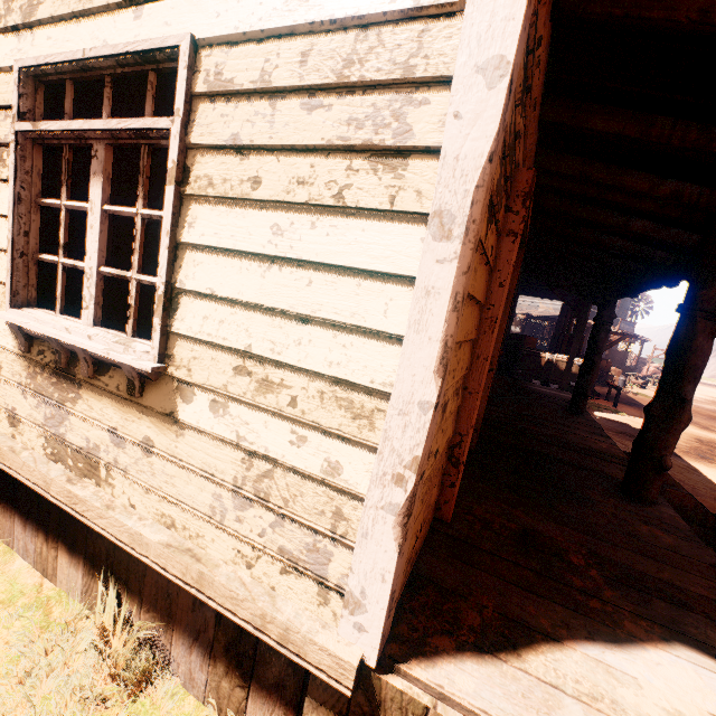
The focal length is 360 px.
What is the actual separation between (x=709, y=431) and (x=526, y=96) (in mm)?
17727

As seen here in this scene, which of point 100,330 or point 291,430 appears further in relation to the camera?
point 100,330

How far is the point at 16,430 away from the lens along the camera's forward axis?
2.42 metres

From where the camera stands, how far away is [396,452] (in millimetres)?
1308

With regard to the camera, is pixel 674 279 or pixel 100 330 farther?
pixel 674 279

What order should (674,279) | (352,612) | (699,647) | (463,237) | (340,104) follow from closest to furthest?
(463,237) < (340,104) < (352,612) < (699,647) < (674,279)

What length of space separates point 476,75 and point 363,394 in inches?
43.7

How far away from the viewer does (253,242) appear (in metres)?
1.52

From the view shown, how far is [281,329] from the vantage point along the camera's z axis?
59.3 inches

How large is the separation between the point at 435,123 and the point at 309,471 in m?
1.37

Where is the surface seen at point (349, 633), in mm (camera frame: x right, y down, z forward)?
(-34, 1111, 1442)

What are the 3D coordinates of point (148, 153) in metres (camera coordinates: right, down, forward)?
(-1.07, -1.04, 1.83)

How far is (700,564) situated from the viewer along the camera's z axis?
2.58 metres

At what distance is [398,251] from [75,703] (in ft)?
9.39

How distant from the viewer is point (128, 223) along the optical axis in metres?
7.89

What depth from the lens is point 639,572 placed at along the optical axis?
232 centimetres

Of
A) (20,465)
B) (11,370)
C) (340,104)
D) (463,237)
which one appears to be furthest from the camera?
(11,370)

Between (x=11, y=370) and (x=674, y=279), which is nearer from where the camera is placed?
(x=11, y=370)

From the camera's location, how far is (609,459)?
15.0 feet

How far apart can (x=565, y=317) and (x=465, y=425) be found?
64.1 feet

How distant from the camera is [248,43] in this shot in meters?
1.47

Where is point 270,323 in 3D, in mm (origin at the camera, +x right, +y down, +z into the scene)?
(-375, -146, 1528)

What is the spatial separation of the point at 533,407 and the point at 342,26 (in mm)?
6781
